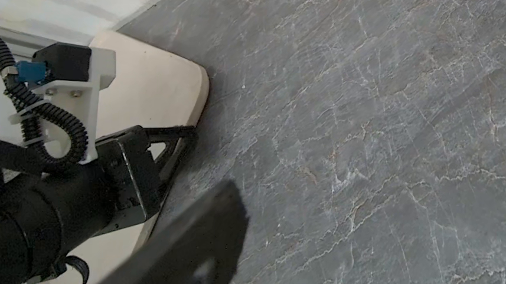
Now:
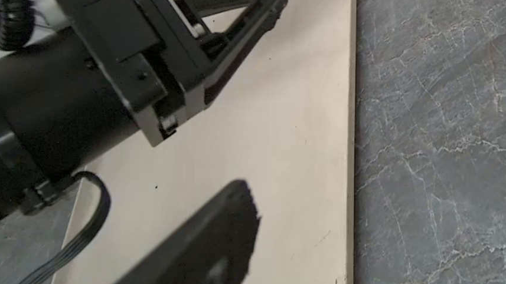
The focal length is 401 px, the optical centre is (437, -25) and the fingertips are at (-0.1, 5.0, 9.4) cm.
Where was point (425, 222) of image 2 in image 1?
[428, 248]
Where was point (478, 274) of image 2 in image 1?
out of view
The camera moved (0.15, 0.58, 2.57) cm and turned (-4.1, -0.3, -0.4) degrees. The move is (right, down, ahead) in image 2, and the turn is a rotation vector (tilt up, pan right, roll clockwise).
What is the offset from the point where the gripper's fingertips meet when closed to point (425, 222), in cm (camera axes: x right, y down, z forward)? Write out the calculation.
In image 1: (428, 248)
Lens distortion: small, but non-square pixels can throw off triangulation
Depth ≈ 23.1 cm
Right of the camera ≈ -0.7 cm
Down from the camera ≈ 13.4 cm
Offset = (right, down, depth) − fingertips = (-0.7, 13.4, 23.1) − (-0.1, 5.0, 9.4) = (-0.6, 8.4, 13.7) cm
Between the fingers? no
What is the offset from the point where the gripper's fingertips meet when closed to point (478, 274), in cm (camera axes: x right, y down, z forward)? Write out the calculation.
In image 1: out of view, so can't triangulate
Depth ≈ 20.7 cm
Right of the camera ≈ 2.1 cm
Down from the camera ≈ 14.5 cm
Offset = (right, down, depth) − fingertips = (2.1, 14.5, 20.7) − (-0.1, 5.0, 9.4) = (2.2, 9.5, 11.3) cm
Between the fingers? no
